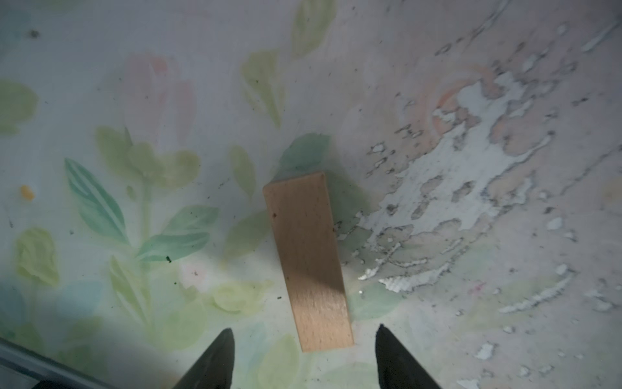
Prompt: Does the hand's line of travel pass the plain tan block at a distance of 1.3 inches or less? (Y/N)
Response: Y

Prompt: Still short of the plain tan block after the jaws advance 0.3 inches straight ahead? (Y/N)
Response: Y

